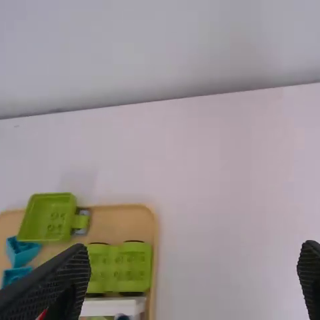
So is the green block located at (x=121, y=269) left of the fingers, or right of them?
Left
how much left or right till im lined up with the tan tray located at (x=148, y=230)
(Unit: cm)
6.0 centimeters to the left
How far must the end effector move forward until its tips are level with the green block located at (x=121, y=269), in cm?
15.4 centimeters
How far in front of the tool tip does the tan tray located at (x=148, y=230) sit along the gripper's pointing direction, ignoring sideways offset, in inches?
8.0 inches
